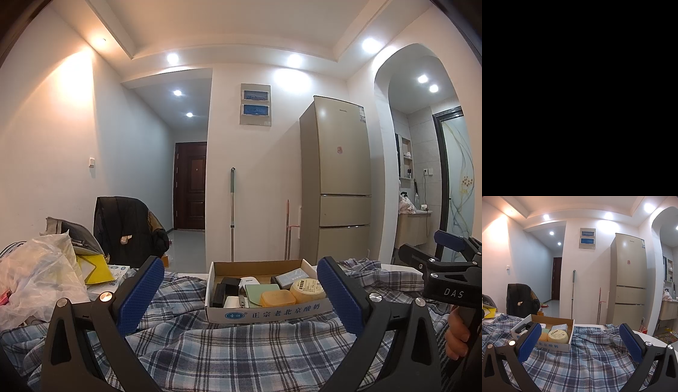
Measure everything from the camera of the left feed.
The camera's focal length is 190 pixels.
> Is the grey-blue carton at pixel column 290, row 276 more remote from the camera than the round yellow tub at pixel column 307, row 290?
Yep
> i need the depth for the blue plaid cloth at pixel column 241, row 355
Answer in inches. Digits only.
7.6
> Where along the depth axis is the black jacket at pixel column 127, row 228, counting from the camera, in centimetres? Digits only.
124.2
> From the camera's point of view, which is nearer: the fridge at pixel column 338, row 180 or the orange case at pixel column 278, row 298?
orange case
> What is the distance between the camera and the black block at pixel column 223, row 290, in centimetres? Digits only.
32.5
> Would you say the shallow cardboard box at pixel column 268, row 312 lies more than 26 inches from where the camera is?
Nope
